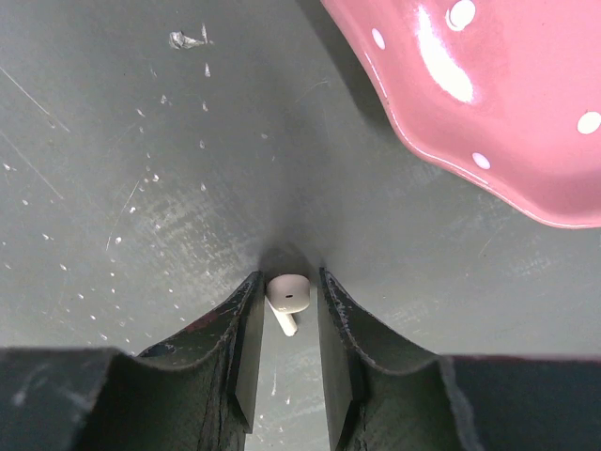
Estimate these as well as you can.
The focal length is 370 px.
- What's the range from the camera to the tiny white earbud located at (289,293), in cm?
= 14.1
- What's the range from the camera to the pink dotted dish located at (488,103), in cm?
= 10.8
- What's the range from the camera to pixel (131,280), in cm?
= 15.7
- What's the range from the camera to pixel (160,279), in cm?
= 15.6
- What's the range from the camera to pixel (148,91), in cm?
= 12.3
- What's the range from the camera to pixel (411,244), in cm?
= 14.2
